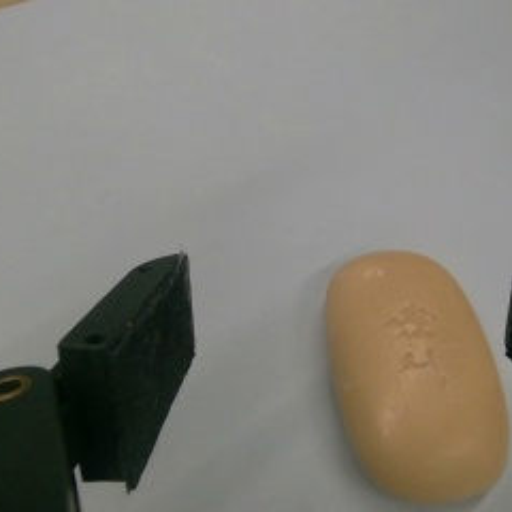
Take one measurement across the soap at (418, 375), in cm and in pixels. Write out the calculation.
Physical span ≈ 5.7 cm
Edge pixels: (335, 403), (491, 352)
Span in the image = sqrt((491 - 335)^2 + (403 - 352)^2) = 164 px
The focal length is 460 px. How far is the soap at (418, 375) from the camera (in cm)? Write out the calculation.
Depth = focal length * physical span / span in the image = 460 * 5.7 / 164 = 16.0 cm
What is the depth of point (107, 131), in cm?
24.6
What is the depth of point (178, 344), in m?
0.091
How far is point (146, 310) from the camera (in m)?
0.077
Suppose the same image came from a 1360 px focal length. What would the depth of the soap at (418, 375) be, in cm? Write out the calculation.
Depth = focal length * physical span / span in the image = 1360 * 5.7 / 164 = 47.3 cm
